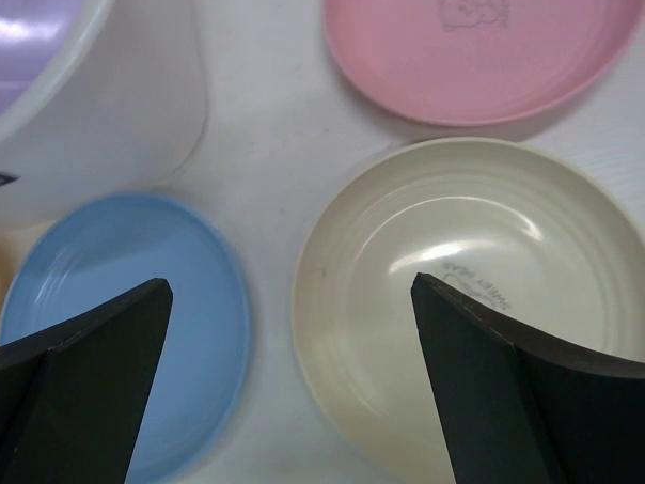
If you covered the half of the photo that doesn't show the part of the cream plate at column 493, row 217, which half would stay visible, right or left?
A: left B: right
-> B: right
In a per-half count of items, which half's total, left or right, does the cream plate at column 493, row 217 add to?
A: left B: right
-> B: right
